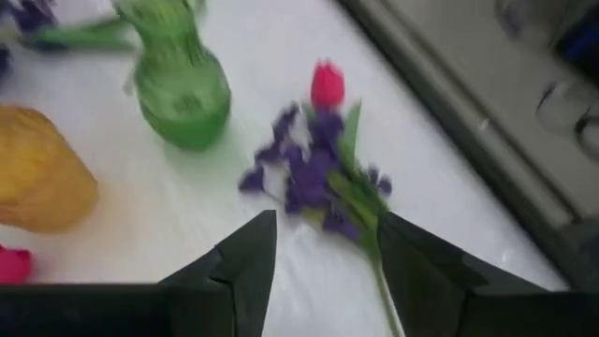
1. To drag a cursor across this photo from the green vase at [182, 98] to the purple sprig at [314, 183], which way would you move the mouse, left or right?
right
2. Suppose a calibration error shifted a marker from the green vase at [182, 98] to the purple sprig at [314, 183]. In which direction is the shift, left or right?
right
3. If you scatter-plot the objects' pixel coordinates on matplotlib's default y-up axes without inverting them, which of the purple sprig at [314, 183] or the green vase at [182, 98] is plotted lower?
the green vase
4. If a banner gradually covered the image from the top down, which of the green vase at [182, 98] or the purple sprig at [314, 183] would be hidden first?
the green vase
